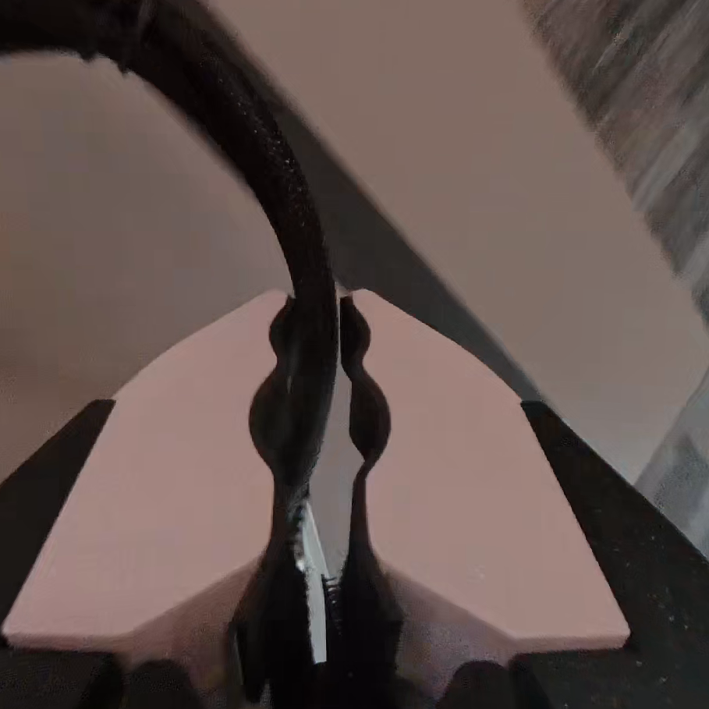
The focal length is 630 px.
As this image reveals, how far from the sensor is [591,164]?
410 millimetres

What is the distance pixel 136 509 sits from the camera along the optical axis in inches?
3.01

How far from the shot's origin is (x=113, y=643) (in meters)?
0.063

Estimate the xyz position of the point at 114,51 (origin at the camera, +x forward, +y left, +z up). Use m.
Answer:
(0.112, 0.044, 0.056)

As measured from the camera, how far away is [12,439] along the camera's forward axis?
0.269m

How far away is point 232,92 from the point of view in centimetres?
11.4

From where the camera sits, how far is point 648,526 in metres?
0.079

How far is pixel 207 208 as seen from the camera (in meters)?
0.295

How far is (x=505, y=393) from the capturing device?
99 mm

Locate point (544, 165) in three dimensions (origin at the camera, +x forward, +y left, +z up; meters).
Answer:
(0.391, -0.116, 0.118)

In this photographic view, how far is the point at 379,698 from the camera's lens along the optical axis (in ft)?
0.906
